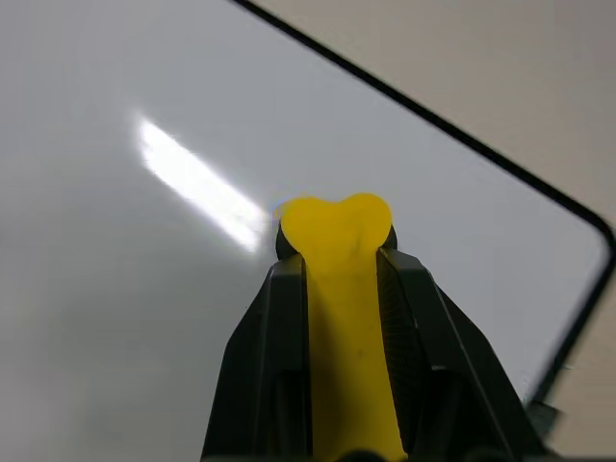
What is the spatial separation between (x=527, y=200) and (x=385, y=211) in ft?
0.19

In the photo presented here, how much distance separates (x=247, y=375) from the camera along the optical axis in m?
0.06

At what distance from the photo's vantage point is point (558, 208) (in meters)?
0.13

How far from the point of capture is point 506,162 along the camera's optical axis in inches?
5.22

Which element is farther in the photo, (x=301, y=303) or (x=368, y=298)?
(x=368, y=298)

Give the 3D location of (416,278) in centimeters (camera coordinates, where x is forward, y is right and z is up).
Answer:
(7.7, 2.3, -1.0)

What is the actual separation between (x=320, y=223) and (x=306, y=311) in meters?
0.04

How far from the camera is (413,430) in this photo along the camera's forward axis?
0.229ft

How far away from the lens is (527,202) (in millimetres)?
128

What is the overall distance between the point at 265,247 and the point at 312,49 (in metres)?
0.08

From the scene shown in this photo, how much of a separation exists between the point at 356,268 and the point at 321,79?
0.246 feet

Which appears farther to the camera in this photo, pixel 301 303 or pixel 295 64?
pixel 295 64

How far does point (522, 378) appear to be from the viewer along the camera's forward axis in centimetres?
11.0

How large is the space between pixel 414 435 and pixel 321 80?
0.381 feet

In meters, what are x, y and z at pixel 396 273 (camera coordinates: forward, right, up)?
(0.079, 0.019, -0.009)

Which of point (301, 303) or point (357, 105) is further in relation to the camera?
point (357, 105)

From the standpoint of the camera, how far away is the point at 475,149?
0.13 m

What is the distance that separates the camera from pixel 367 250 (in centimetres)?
10.4

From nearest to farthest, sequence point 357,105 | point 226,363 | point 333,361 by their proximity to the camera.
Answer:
1. point 226,363
2. point 333,361
3. point 357,105

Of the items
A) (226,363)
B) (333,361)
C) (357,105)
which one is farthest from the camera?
(357,105)

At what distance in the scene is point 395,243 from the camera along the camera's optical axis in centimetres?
11.2

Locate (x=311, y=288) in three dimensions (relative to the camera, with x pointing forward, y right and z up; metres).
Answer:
(0.100, 0.002, -0.015)
